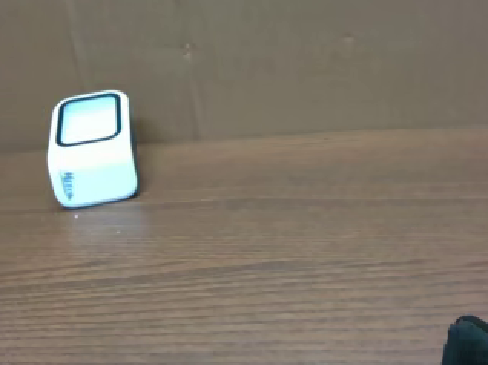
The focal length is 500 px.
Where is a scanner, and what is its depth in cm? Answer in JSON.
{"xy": [92, 149], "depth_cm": 51.5}
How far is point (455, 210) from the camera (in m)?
0.437
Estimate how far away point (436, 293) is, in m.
0.353
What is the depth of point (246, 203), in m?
0.500
